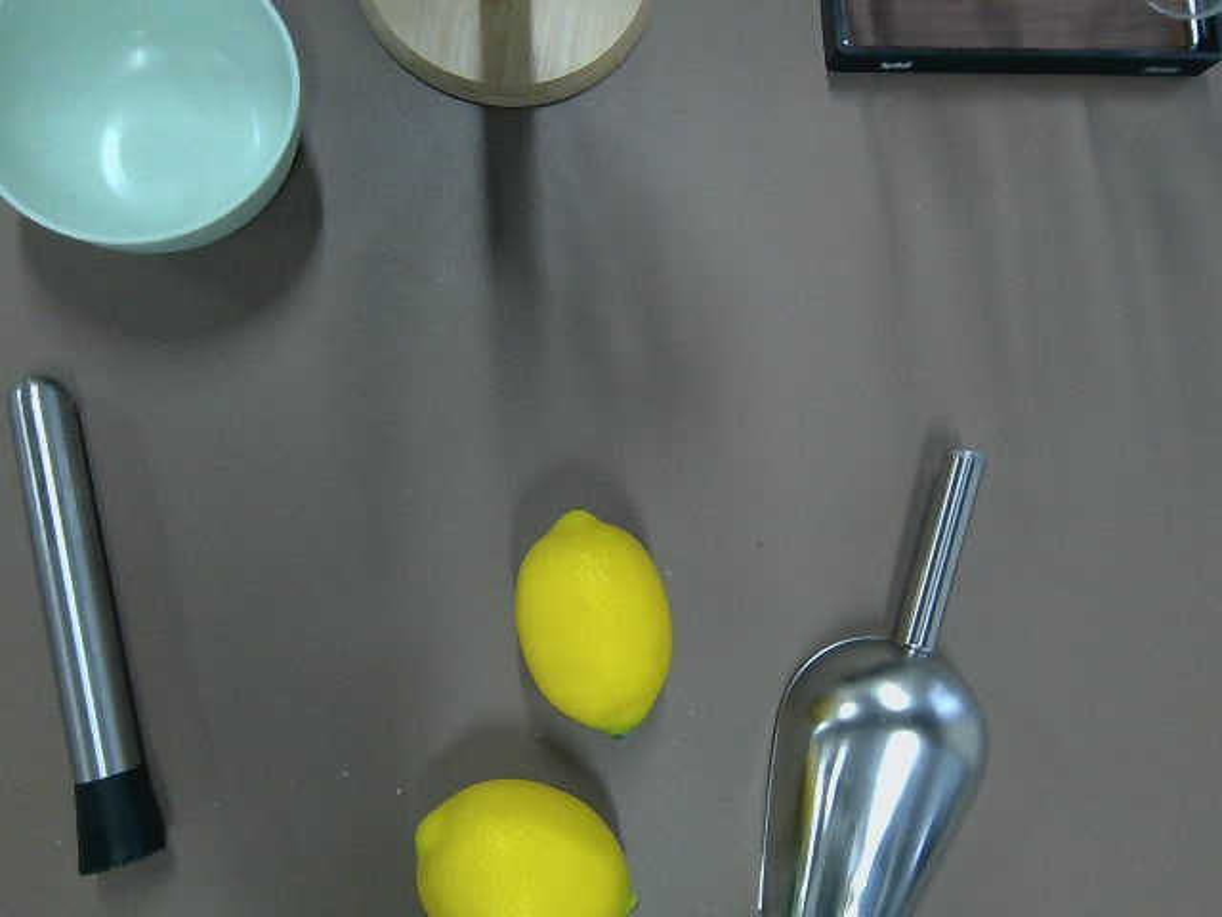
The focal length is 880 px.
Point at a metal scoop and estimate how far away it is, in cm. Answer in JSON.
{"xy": [881, 740], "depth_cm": 38.7}
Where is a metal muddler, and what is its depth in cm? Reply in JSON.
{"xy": [121, 830], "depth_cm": 35.2}
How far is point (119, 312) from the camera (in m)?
0.403
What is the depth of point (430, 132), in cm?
42.9
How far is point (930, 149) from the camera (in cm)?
45.3
